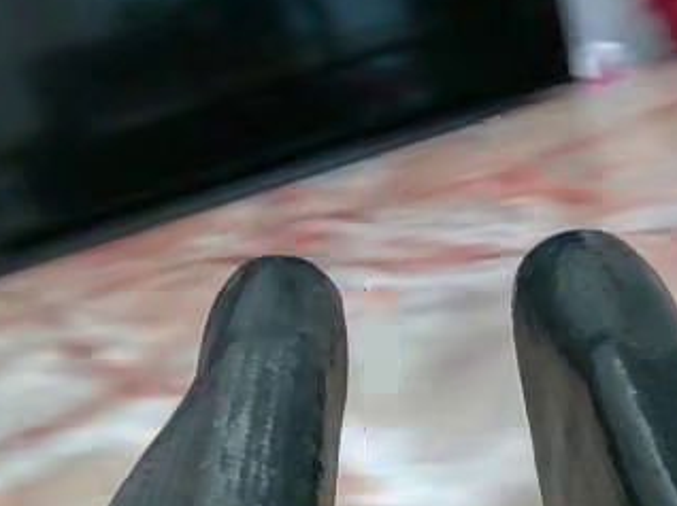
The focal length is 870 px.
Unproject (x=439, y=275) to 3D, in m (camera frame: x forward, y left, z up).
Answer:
(0.520, -0.061, -0.013)

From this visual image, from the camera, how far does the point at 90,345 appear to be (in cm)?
57.1

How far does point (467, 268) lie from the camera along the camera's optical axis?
0.517 meters

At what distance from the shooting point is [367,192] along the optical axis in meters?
0.766

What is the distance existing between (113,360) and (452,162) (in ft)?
1.255

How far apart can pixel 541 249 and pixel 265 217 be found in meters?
0.682

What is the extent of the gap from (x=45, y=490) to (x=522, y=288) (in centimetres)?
34.5

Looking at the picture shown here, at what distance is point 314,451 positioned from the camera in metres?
0.068

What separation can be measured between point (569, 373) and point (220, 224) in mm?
731

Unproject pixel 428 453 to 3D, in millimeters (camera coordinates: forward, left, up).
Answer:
(339, -36, -79)

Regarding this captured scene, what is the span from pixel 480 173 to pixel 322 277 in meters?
0.657

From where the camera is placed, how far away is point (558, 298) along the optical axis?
0.089 metres

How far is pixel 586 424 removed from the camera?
0.073 m

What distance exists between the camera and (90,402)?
473 millimetres

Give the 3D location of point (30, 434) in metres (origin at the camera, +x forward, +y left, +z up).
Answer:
(0.454, 0.158, -0.094)

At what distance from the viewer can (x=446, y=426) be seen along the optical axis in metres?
0.355

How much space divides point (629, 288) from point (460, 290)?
1.332 ft

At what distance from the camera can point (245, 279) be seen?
0.097 meters
